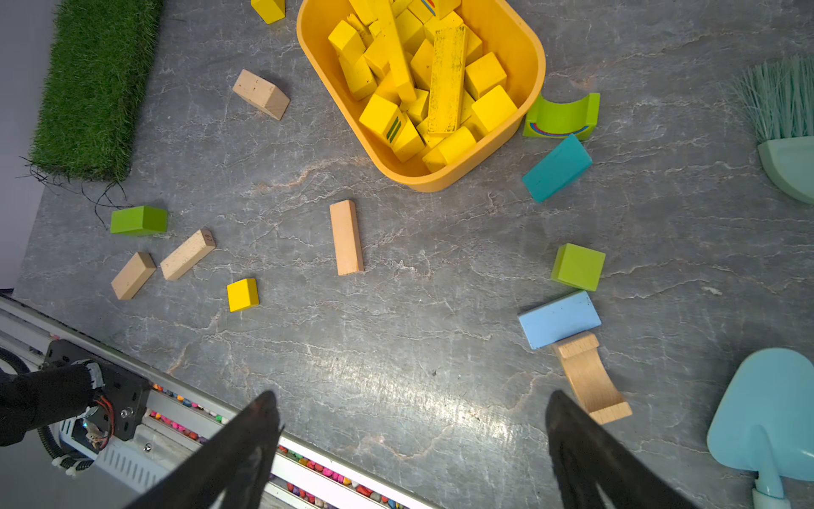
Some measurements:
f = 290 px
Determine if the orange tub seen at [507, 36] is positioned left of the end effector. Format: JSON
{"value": false}
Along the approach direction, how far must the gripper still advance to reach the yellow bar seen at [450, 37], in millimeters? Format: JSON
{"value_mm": 272}
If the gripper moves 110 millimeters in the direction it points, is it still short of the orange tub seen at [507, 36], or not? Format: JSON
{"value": true}
